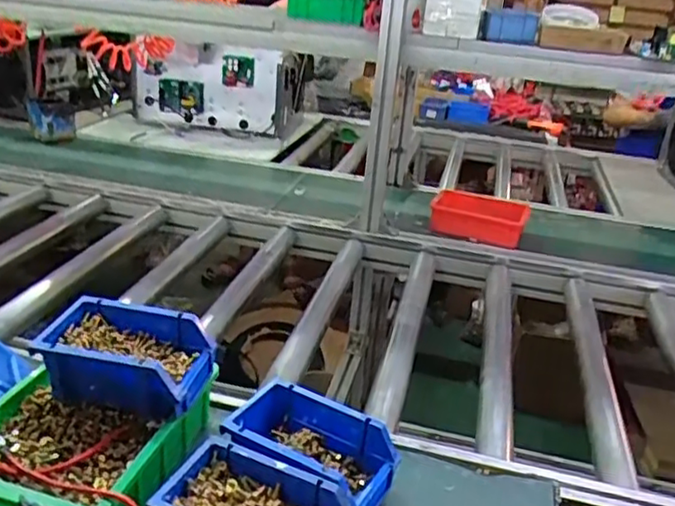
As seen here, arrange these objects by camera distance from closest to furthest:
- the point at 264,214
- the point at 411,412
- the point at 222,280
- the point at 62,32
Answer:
the point at 264,214, the point at 62,32, the point at 411,412, the point at 222,280

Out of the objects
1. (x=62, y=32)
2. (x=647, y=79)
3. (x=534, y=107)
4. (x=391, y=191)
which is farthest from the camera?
(x=534, y=107)

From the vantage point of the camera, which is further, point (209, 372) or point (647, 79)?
point (647, 79)

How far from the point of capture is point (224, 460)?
0.623m

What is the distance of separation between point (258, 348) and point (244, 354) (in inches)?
1.77

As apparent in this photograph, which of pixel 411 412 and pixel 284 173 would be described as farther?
pixel 411 412

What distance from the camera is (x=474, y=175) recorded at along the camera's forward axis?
2190 mm

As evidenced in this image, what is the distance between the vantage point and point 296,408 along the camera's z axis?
2.350ft

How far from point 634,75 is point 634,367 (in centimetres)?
118.1

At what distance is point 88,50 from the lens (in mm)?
1752

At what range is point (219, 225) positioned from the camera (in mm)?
1355

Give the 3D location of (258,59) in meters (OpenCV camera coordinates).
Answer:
(-0.195, -0.480, 1.612)

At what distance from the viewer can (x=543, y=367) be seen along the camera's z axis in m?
1.899

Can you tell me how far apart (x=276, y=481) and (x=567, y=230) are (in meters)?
1.015

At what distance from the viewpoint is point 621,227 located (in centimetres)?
149.4

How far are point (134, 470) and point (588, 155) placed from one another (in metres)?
1.689

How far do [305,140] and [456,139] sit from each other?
17.89 inches

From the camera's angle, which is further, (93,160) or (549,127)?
(549,127)

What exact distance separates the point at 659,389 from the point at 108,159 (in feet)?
5.256

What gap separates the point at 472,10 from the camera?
3.585ft

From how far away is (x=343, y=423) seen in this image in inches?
28.44

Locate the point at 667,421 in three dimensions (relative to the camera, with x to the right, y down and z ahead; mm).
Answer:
(881, 449, 1738)

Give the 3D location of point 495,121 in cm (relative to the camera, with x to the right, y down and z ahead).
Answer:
(50.0, -41.4, 205.7)
